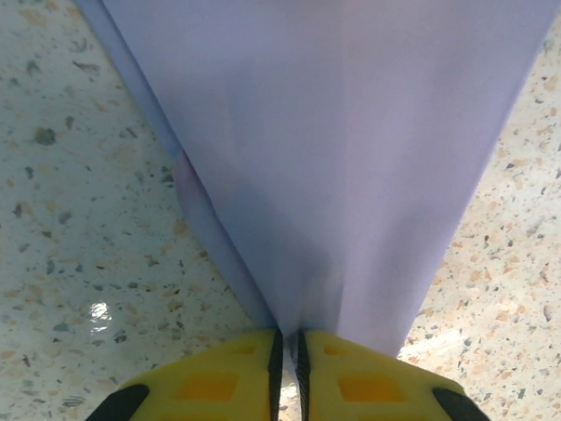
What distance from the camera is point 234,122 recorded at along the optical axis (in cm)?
7.7

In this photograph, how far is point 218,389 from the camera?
0.07m

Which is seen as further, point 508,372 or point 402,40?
point 508,372

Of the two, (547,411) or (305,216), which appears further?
(547,411)

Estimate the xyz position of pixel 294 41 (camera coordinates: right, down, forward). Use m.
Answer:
(0.003, -0.035, 0.075)

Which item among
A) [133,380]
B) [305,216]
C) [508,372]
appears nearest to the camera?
[133,380]

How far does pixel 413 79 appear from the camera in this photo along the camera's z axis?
8.1 cm

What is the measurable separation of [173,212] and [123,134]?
0.73 inches

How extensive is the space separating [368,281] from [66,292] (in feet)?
0.23

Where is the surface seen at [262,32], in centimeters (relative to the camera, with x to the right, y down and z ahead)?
(-0.4, -3.6, 7.3)

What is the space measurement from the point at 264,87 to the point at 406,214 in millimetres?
46

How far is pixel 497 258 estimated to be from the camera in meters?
0.10

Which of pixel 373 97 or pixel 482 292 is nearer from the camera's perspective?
pixel 373 97

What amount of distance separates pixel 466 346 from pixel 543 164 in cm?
5.6

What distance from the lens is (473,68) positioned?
8.3 cm

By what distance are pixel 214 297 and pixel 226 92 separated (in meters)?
0.05

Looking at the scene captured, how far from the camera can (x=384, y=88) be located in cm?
8.1

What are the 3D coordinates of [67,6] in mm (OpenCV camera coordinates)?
(-38, -36, 65)

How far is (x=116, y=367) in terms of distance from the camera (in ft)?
0.28

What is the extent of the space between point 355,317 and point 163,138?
66mm

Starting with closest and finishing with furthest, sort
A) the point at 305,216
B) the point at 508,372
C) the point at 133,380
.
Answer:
the point at 133,380
the point at 305,216
the point at 508,372

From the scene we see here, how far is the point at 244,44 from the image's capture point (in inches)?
2.87

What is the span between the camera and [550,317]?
110 mm
